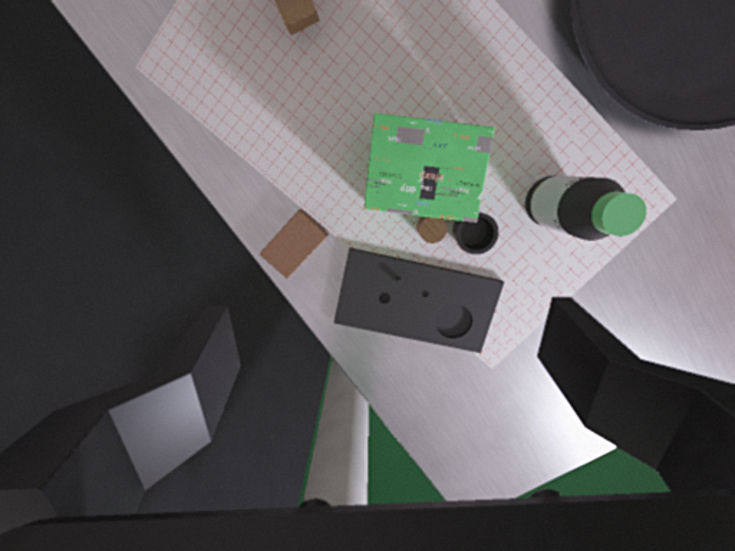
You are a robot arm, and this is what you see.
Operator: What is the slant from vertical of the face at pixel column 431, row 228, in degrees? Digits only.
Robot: 90
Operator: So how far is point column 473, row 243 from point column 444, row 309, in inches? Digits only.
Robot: 3.0
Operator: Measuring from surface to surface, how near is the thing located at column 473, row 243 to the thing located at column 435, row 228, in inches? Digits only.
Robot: 0.3
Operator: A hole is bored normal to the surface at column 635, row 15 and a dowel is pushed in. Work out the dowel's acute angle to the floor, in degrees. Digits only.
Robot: 90
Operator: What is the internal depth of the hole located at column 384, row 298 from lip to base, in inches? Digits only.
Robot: 0.3
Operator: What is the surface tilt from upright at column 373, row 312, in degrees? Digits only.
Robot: 90
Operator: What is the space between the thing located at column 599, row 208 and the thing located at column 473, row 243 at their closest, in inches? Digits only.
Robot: 1.4
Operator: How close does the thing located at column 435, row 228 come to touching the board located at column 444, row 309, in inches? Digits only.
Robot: 1.0
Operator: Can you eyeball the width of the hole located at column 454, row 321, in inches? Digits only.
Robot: 1.5
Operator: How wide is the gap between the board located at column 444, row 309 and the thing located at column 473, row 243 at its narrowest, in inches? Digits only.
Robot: 1.0
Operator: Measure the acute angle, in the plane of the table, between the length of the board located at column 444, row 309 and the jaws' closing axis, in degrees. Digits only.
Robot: 13
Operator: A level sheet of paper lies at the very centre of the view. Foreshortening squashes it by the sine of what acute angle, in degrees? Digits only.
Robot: 74
